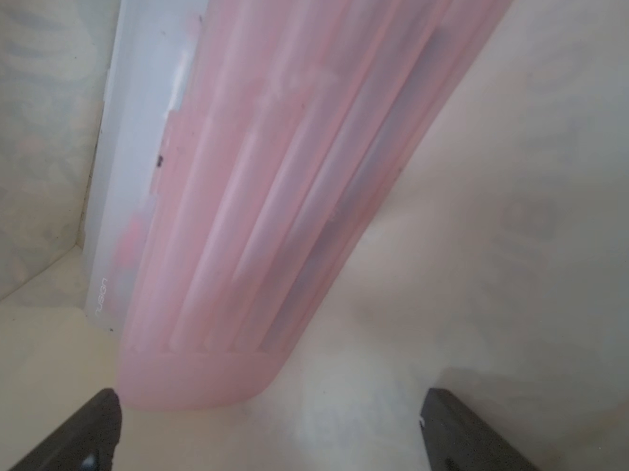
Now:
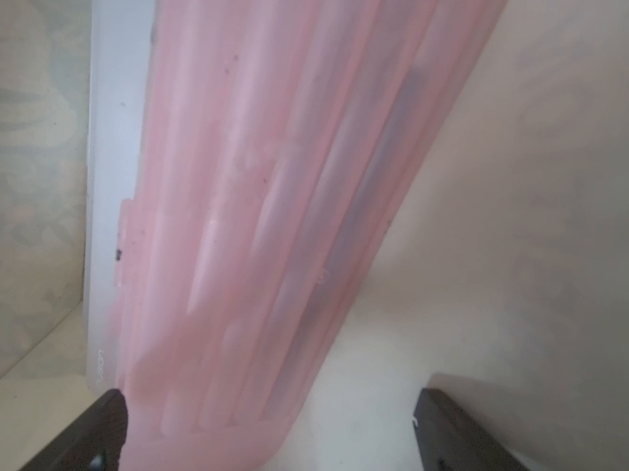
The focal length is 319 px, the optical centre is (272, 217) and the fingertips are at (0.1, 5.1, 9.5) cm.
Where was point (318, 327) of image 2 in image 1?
[322, 267]
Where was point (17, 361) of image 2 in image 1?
[13, 290]
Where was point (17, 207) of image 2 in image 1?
[28, 137]
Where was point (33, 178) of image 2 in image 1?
[47, 110]
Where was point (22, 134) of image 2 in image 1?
[42, 63]
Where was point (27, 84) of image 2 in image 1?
[54, 13]
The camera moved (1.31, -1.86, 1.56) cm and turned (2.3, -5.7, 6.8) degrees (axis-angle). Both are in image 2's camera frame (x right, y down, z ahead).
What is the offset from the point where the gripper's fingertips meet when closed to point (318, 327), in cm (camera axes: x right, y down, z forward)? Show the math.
In image 1: (322, 267)
Lens distortion: small
With the camera's turn undone = (322, 267) rotated by (-2.3, 5.7, -6.8) degrees = (362, 273)
Disparity in y = 273 − 327 = -54 px
Pixels from centre = 273 − 217 = 56 px
Depth = (focal length × move down − pixels from centre × move ahead) ÷ disparity = (319 × (-1.86) − 56 × 1.56) ÷ (-54) = (-593.34 − 87.36) ÷ (-54) = -680.7 ÷ (-54) = 12.6 cm
Right of the camera ≈ 1.8 cm
Down from the camera ≈ 4.1 cm
From the fingertips = (right, down, depth) − fingertips = (1.8, 4.1, 12.6) − (0.1, 5.1, 9.5) = (1.7, -1.0, 3.1) cm
Between the fingers? no
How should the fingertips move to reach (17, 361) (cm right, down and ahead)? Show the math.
In image 1: (13, 290)
Lens distortion: small, but non-square pixels can throw off triangulation
Estimated depth ≈ 19.3 cm
Right of the camera ≈ -15.5 cm
Down from the camera ≈ 8.1 cm
From the fingertips = (right, down, depth) − fingertips = (-15.5, 8.1, 19.3) − (0.1, 5.1, 9.5) = (-15.6, 3.0, 9.8) cm
Between the fingers? no
